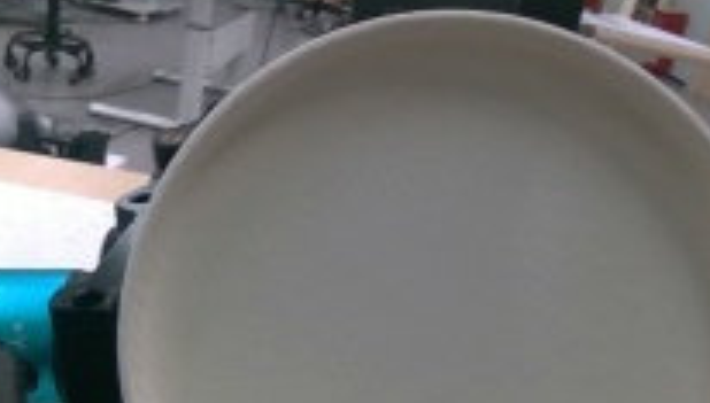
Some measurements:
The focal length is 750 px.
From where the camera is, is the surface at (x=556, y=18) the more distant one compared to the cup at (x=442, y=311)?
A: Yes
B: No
A
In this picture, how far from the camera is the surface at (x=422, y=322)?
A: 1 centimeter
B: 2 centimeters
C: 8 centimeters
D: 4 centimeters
C
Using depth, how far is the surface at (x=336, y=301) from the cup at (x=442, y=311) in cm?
1 centimeter
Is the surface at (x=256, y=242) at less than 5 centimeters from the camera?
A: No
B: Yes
A
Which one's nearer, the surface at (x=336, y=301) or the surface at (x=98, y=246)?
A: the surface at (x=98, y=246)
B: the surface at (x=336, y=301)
B
